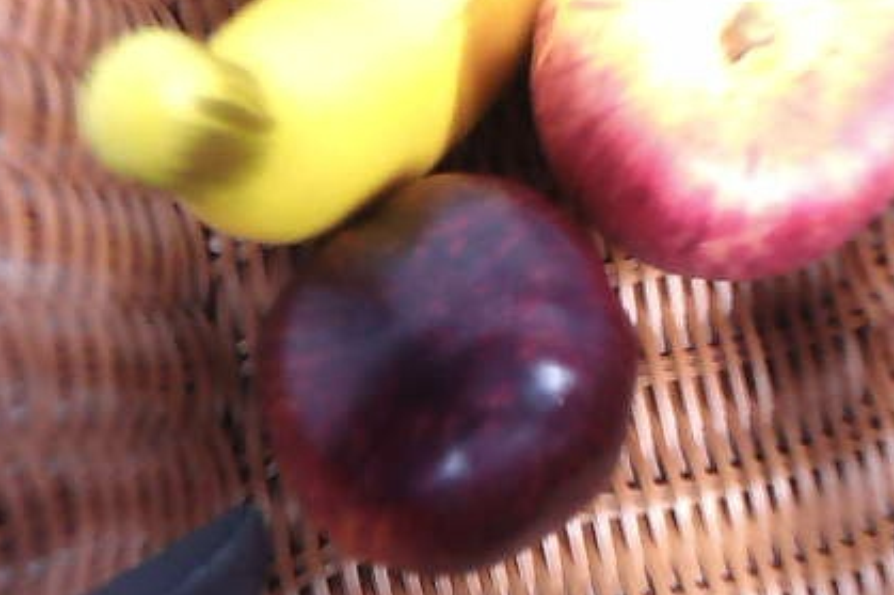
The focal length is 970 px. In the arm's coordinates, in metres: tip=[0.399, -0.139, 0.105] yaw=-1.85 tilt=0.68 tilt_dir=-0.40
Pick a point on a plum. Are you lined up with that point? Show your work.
Plum: at (447, 367)
Spot straight below the gripper: (556, 556)
Gap right in the image ≈ -0.020 m
Gap up in the image ≈ 0.021 m
Image right, in the arm's axes = (cos(yaw), sin(yaw)) = (cos(-1.85), sin(-1.85)) = (-0.276, -0.961)
Image up, in the arm's axes = (-sin(yaw), cos(yaw)) = (0.961, -0.276)
Move = gap right * image right + gap up * image up = -0.020 * (-0.276, -0.961) + 0.021 * (0.961, -0.276) = (0.026, 0.013) m
Target = tip + move = (0.399, -0.139) + (0.026, 0.013) = (0.425, -0.126) m
Distance to move = sqrt(0.026^2 + 0.013^2) = 0.029 m
Lined up (within 0.02 m)? 0.029 >= 0.02, so no
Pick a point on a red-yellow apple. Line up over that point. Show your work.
Red-yellow apple: at (741, 45)
Spot straight below the gripper: (556, 556)
Gap right in the image ≈ 0.023 m
Gap up in the image ≈ 0.072 m
Image right, in the arm's axes = (cos(yaw), sin(yaw)) = (cos(-1.85), sin(-1.85)) = (-0.276, -0.961)
Image up, in the arm's axes = (-sin(yaw), cos(yaw)) = (0.961, -0.276)
Move = gap right * image right + gap up * image up = 0.023 * (-0.276, -0.961) + 0.072 * (0.961, -0.276) = (0.063, -0.042) m
Target = tip + move = (0.399, -0.139) + (0.063, -0.042) = (0.462, -0.181) m
Distance to move = sqrt(0.063^2 + (-0.042)^2) = 0.076 m
Lined up before the move (within 0.02 m)? 0.076 >= 0.02, so no
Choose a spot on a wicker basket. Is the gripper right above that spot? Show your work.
Wicker basket: at (805, 487)
Spot straight below the gripper: (556, 556)
Gap right in the image ≈ 0.051 m
Gap up in the image ≈ 0.015 m
Image right, in the arm's axes = (cos(yaw), sin(yaw)) = (cos(-1.85), sin(-1.85)) = (-0.276, -0.961)
Image up, in the arm's axes = (-sin(yaw), cos(yaw)) = (0.961, -0.276)
Move = gap right * image right + gap up * image up = 0.051 * (-0.276, -0.961) + 0.015 * (0.961, -0.276) = (0.000, -0.053) m
Target = tip + move = (0.399, -0.139) + (0.000, -0.053) = (0.399, -0.192) m
Distance to move = sqrt(0.000^2 + (-0.053)^2) = 0.053 m
Lined up (within 0.02 m)? 0.053 >= 0.02, so no
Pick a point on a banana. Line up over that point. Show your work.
Banana: at (368, 24)
Spot straight below the gripper: (556, 556)
Gap right in the image ≈ -0.033 m
Gap up in the image ≈ 0.076 m
Image right, in the arm's axes = (cos(yaw), sin(yaw)) = (cos(-1.85), sin(-1.85)) = (-0.276, -0.961)
Image up, in the arm's axes = (-sin(yaw), cos(yaw)) = (0.961, -0.276)
Move = gap right * image right + gap up * image up = -0.033 * (-0.276, -0.961) + 0.076 * (0.961, -0.276) = (0.082, 0.011) m
Target = tip + move = (0.399, -0.139) + (0.082, 0.011) = (0.481, -0.128) m
Distance to move = sqrt(0.082^2 + 0.011^2) = 0.083 m
Lined up before the move (within 0.02 m)? 0.083 >= 0.02, so no
